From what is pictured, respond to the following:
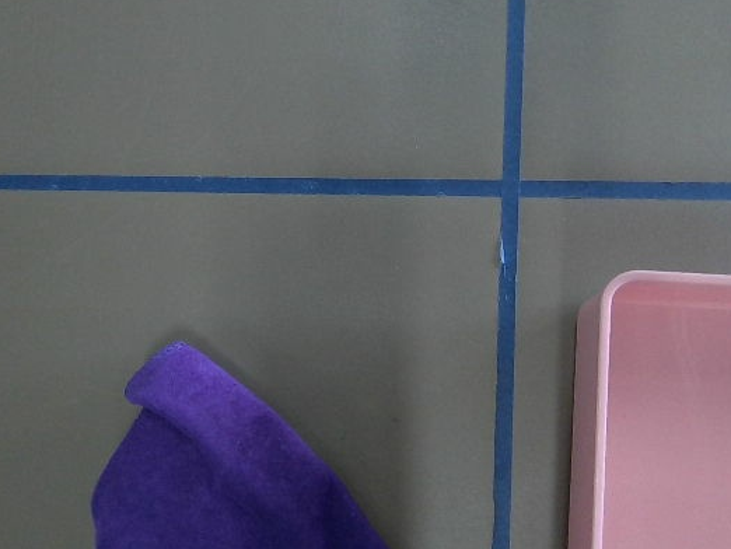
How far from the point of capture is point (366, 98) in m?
0.40

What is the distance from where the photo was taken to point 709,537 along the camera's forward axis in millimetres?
352

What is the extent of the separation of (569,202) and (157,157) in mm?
255

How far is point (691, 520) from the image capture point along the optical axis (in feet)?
1.16

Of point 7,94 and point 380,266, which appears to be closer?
point 380,266

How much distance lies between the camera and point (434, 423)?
0.38m

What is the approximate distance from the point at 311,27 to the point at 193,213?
13.7 centimetres

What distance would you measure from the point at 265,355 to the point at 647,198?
0.24 metres

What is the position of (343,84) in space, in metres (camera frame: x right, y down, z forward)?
(-0.013, -0.117, 0.397)

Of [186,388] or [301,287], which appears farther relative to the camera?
[301,287]

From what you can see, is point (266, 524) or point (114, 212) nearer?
point (266, 524)

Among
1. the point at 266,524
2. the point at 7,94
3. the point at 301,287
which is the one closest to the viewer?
the point at 266,524

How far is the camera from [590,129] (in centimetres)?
37.6

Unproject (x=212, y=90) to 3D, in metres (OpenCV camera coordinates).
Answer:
(-0.097, -0.116, 0.409)

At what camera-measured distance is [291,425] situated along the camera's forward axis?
394 millimetres

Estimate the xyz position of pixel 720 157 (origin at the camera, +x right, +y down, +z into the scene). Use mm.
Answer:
(202, -66, 366)

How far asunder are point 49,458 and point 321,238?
22.3cm

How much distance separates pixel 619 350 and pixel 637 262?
0.05 metres

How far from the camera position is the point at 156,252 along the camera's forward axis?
1.343 ft

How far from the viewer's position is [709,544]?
35.2cm

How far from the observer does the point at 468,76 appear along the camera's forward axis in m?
0.39

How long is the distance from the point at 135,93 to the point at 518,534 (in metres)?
0.36

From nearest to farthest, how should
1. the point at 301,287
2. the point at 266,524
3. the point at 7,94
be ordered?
the point at 266,524, the point at 301,287, the point at 7,94
